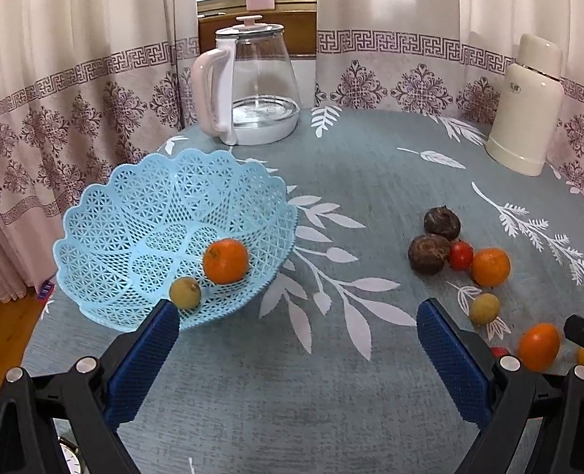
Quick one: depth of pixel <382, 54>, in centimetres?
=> Roughly 54.0 cm.
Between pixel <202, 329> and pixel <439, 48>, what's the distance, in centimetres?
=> roughly 67.4 cm
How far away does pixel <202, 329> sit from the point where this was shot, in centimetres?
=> It's roughly 21.6 cm from the lens.
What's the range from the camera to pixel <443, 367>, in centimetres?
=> Maybe 8.5 cm.
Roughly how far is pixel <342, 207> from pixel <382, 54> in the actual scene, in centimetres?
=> About 44.4 cm, straight-line.
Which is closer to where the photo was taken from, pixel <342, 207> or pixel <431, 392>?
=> I'd say pixel <431, 392>.
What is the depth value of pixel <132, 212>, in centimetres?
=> Approximately 28.6 cm.
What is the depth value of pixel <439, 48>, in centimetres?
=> That's 48.9 cm.
